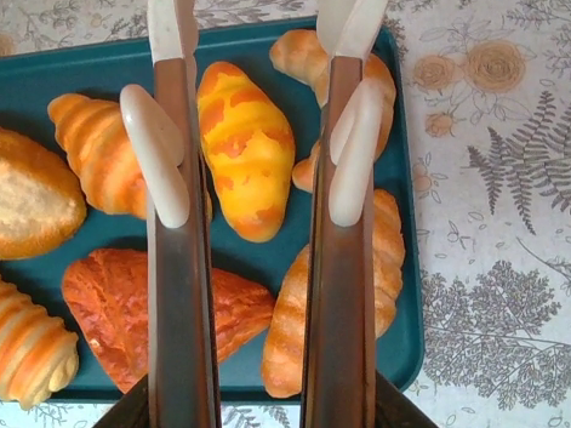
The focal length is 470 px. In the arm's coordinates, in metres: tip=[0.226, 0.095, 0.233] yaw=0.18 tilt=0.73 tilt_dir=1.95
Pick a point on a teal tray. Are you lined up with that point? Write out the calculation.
Teal tray: at (7, 92)
Spot straight below the gripper: (260, 391)
Gap right in the picture: about -0.244 m
Gap up in the picture: about 0.218 m
Picture right, in the arm's axes = (cos(yaw), sin(yaw)) = (cos(0.18), sin(0.18)) = (0.984, 0.179)
Picture up, in the arm's axes = (-sin(yaw), cos(yaw)) = (-0.179, 0.984)
Move = gap right * picture right + gap up * picture up = -0.244 * (0.984, 0.179) + 0.218 * (-0.179, 0.984) = (-0.279, 0.171) m
Target = tip + move = (0.226, 0.095) + (-0.279, 0.171) = (-0.053, 0.266) m
Distance to move = sqrt((-0.279)^2 + 0.171^2) = 0.327 m
Lined up (within 0.02 m)? 0.327 >= 0.02, so no
